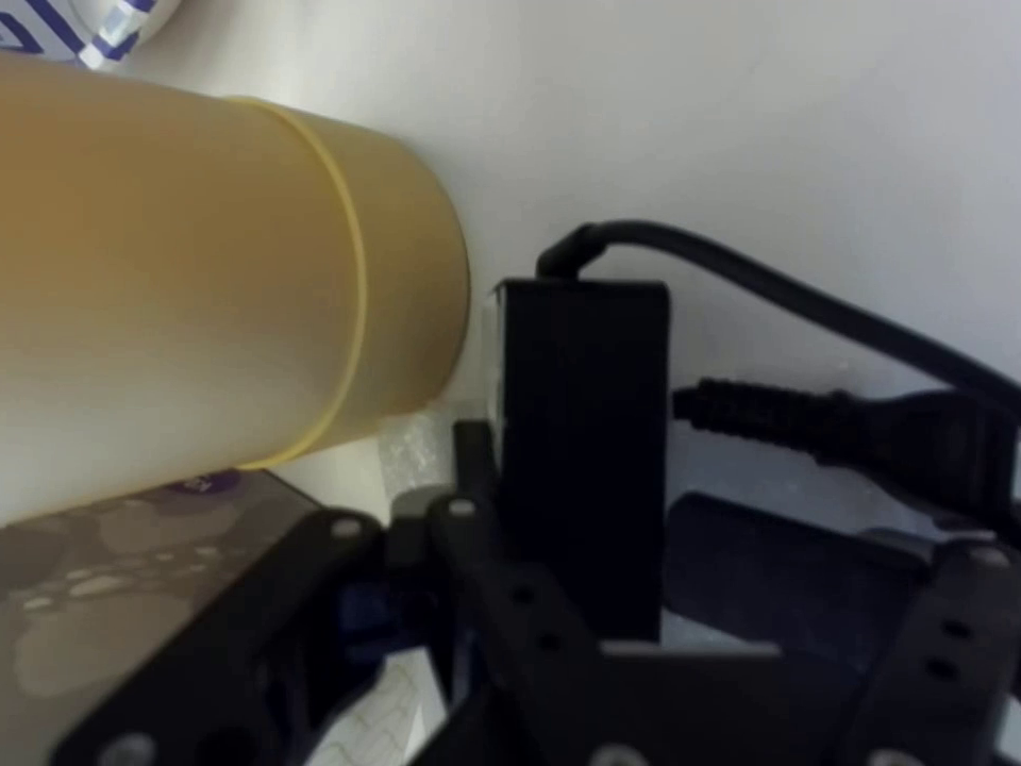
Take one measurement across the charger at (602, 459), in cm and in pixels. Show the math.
Real size ≈ 3.1 cm
Edge pixels: (495, 456), (666, 462)
Apparent size = √((666 − 495)² + (462 − 456)²) = 171 px
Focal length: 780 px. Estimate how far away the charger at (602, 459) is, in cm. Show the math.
Depth = focal length × real size / apparent size = 780 × 3.1 / 171 = 14.1 cm
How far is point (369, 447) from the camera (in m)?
0.235
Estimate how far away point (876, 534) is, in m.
0.118
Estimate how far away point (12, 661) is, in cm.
16.2
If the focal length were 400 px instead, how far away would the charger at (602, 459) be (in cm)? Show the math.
Depth = focal length × real size / apparent size = 400 × 3.1 / 171 = 7.3 cm
